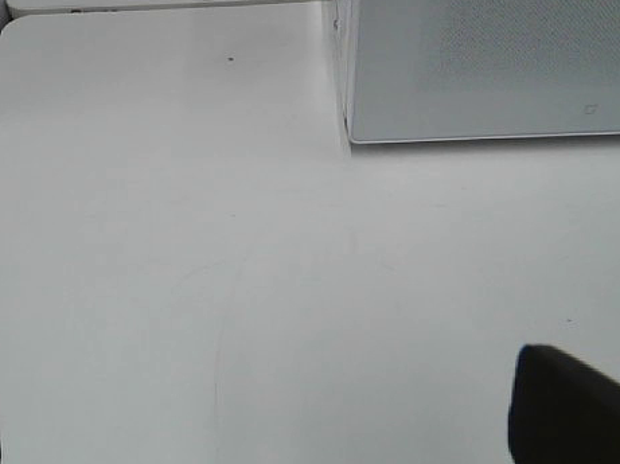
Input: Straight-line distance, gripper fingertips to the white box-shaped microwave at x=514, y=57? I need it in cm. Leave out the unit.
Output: 42.2
